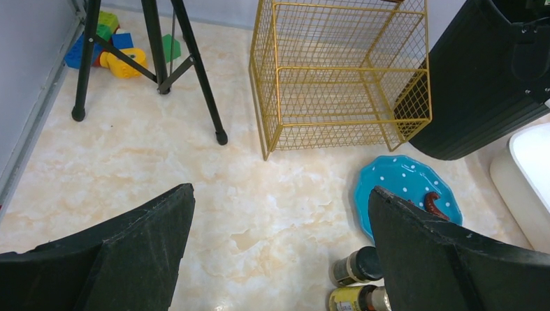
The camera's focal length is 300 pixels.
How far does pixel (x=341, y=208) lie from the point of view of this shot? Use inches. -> Roughly 20 in
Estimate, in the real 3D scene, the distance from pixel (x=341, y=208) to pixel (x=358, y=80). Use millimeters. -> Roughly 302 mm
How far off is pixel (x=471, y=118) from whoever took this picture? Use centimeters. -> Roughly 48 cm
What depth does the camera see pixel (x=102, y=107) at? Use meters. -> Roughly 0.51 m
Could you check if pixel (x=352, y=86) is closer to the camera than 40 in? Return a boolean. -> True
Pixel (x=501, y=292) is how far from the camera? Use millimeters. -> Roughly 60 mm
